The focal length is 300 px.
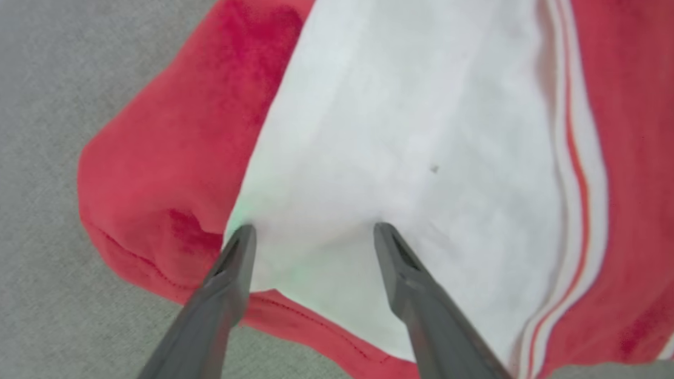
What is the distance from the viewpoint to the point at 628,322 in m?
0.129

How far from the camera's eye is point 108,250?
12.1cm

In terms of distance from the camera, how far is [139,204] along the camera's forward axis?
109 mm

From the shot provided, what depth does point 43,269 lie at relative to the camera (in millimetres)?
149

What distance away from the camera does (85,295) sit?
0.479ft

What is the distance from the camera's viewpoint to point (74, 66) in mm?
145

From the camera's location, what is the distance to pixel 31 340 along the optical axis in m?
0.154

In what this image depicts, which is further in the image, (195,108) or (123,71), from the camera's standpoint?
(123,71)

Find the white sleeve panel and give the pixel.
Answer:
(392, 130)

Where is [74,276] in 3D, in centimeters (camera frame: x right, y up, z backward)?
(-14.1, -4.7, -14.6)

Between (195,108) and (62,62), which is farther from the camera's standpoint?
(62,62)

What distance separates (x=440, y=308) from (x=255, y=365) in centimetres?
10.9

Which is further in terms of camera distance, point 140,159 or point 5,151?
point 5,151

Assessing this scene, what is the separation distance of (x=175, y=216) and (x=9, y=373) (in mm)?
176

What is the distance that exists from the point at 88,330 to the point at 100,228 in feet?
0.249

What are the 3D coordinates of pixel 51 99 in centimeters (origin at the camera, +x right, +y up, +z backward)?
(-15.5, 4.9, -14.6)

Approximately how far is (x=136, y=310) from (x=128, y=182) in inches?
3.03

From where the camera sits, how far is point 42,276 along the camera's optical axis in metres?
0.150
